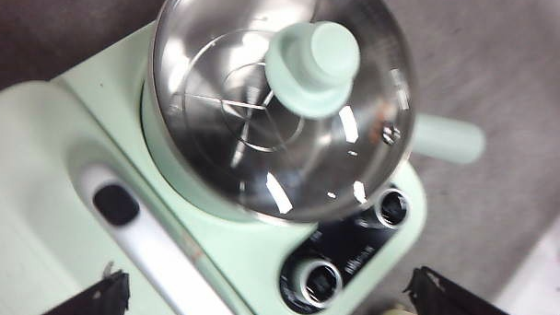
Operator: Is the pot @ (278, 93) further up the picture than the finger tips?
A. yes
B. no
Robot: A
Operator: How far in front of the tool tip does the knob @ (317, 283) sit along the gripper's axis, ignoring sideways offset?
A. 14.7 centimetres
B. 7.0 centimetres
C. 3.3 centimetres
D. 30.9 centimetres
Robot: A
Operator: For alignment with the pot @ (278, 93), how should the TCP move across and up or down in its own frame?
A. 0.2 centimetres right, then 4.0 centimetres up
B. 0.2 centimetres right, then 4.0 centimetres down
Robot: A
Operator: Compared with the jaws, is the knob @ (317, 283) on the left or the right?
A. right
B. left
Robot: A
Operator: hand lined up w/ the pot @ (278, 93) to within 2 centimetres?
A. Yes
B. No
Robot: B
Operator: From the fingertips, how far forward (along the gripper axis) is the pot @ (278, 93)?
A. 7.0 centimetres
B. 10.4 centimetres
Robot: B
